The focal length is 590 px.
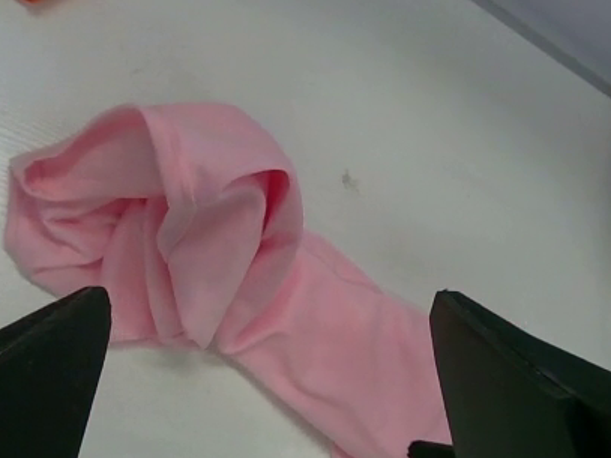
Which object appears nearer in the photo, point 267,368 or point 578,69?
point 267,368

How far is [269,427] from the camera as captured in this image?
1.407ft

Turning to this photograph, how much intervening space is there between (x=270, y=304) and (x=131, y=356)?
100 mm

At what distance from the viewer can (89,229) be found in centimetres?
36.3

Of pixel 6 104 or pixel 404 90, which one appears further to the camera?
pixel 404 90

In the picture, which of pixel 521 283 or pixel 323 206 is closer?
pixel 323 206

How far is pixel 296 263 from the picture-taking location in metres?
0.420

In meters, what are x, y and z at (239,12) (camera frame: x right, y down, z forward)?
(-0.054, -0.176, 0.478)

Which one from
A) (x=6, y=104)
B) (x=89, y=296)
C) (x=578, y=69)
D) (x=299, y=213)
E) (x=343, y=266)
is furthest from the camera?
(x=578, y=69)

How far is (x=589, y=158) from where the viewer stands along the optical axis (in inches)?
26.97

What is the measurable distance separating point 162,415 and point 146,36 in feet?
0.895

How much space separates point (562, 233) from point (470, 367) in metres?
0.576

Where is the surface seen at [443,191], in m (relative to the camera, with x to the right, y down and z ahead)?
(0.130, -0.035, 0.559)

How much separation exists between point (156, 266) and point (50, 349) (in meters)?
0.243

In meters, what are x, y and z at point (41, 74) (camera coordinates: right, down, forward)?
(-0.178, -0.104, 0.390)

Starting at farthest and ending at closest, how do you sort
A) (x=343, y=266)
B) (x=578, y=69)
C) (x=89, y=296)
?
(x=578, y=69), (x=343, y=266), (x=89, y=296)

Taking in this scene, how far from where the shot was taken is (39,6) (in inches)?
15.64

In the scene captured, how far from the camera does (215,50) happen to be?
46.1cm

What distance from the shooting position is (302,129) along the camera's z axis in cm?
49.0

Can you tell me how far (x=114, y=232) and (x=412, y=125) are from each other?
304 mm

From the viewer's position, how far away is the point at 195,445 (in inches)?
15.71

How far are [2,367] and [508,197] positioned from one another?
57.2 cm

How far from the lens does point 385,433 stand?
429 millimetres
